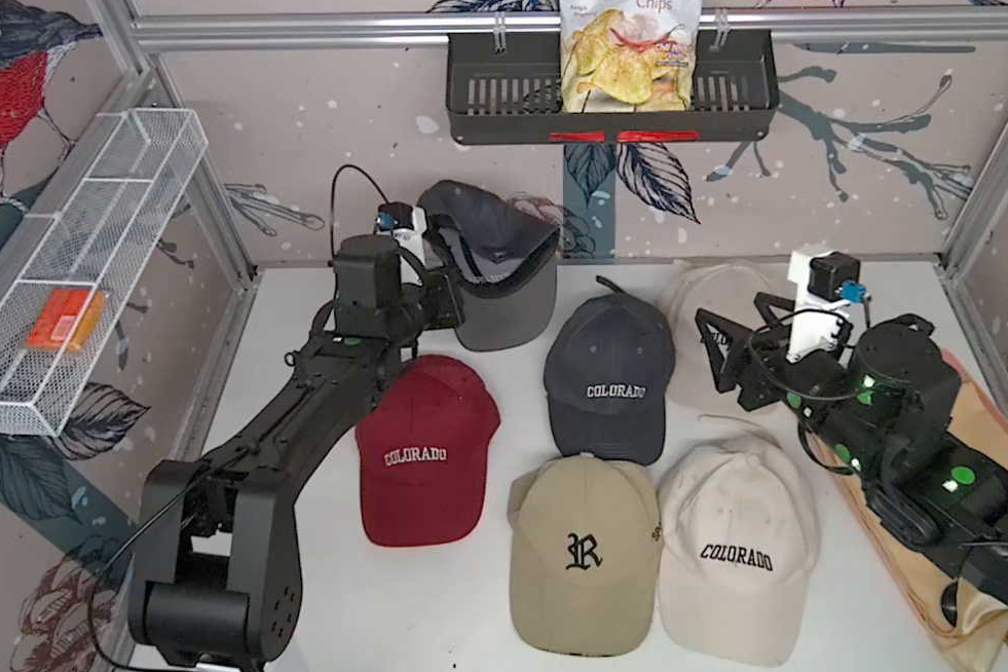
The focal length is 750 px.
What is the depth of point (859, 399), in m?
0.542
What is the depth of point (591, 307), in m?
1.032
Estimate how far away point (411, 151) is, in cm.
112.5
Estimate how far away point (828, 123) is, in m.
1.123
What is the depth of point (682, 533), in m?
0.887
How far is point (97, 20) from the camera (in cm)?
91.2
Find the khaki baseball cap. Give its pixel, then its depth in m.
(585, 529), 0.855 m
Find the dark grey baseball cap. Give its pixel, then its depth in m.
(608, 356), 0.963 m
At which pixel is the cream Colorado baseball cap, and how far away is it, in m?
(741, 529), 0.867 m
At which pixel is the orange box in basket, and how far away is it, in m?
(65, 320), 0.727 m
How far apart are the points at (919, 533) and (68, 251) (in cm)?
86.1
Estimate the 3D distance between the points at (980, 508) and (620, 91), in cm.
58.7
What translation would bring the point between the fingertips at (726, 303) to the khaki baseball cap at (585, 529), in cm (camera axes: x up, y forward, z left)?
-25.5, 14.2, 13.1
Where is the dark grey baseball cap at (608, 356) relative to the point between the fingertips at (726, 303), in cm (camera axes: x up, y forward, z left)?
-6.1, 25.0, 9.7
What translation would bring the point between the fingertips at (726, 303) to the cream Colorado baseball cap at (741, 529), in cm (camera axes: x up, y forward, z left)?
-25.8, 15.4, -5.1
